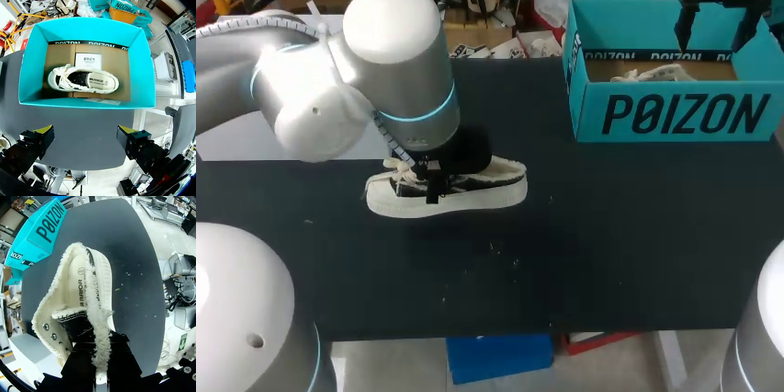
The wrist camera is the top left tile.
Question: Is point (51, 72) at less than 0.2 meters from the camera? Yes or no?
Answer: No.

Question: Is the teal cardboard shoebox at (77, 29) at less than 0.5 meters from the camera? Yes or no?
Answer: Yes.

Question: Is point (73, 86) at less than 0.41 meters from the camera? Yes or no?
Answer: Yes.

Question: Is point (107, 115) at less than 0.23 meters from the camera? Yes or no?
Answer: No.

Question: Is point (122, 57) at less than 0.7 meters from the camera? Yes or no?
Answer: Yes.

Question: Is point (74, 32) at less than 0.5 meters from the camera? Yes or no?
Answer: Yes.

